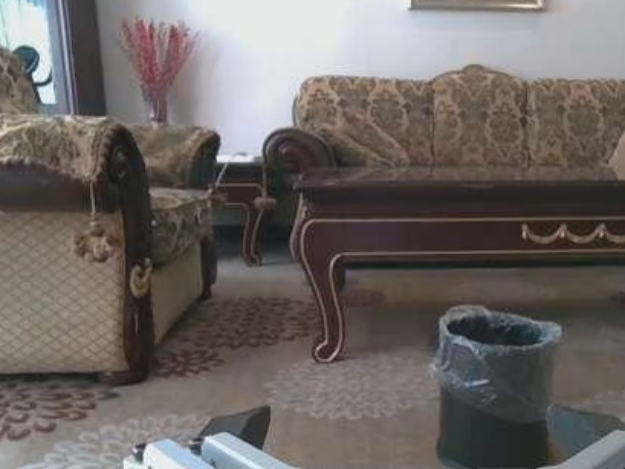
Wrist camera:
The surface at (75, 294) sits 148 centimeters from the camera.
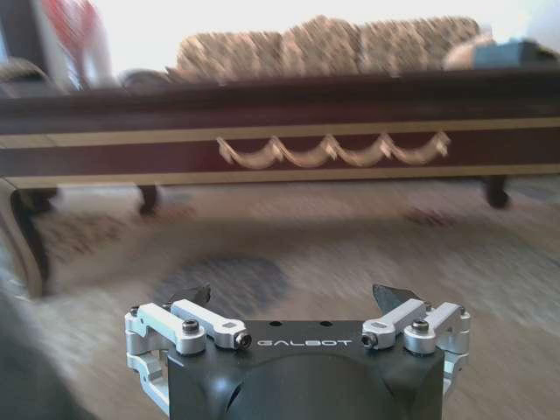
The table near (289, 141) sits 69 centimeters from the camera.
